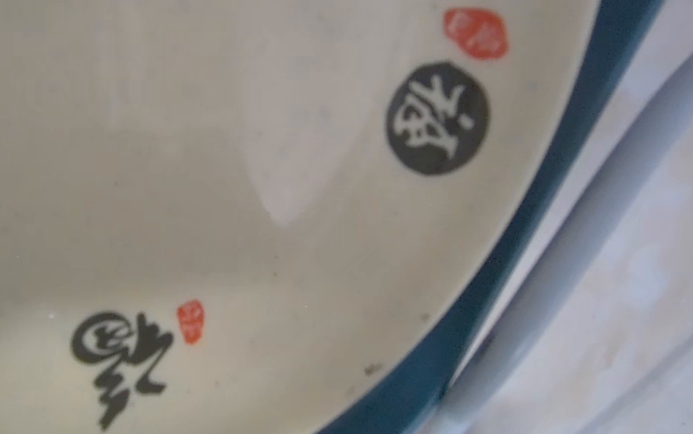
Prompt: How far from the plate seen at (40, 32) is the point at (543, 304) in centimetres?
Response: 13.4 centimetres

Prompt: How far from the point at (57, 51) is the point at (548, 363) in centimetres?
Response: 15.8 centimetres

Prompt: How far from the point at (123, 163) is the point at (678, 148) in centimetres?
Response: 14.3 centimetres

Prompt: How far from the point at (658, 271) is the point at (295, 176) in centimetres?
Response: 13.4 centimetres

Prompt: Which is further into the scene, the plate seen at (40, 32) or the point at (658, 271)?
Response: the point at (658, 271)

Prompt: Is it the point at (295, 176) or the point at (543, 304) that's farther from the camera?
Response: the point at (543, 304)

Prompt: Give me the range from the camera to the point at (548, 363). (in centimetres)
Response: 17.3 centimetres

